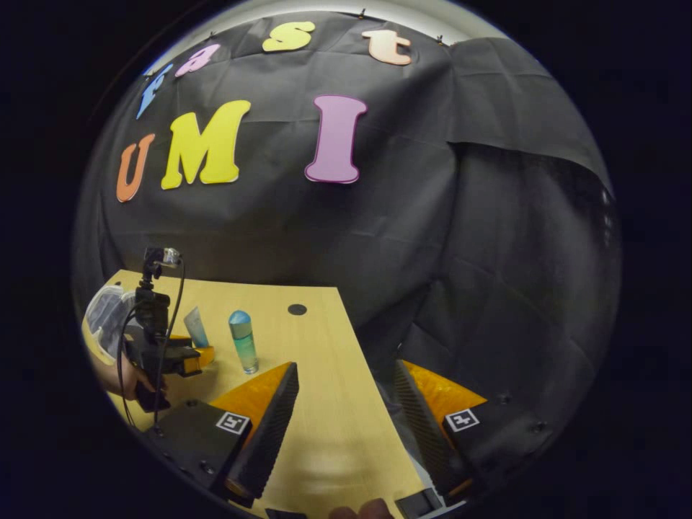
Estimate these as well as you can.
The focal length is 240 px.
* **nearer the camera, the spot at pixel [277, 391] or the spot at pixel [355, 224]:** The spot at pixel [277, 391]
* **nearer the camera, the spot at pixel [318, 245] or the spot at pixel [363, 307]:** The spot at pixel [318, 245]
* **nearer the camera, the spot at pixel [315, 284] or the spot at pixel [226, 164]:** The spot at pixel [226, 164]
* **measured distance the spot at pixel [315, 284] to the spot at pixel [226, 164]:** 0.587 metres
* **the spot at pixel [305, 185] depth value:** 0.737 metres
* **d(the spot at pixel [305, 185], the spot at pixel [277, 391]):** 0.735 metres
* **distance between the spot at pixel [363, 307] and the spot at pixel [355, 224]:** 0.386 metres
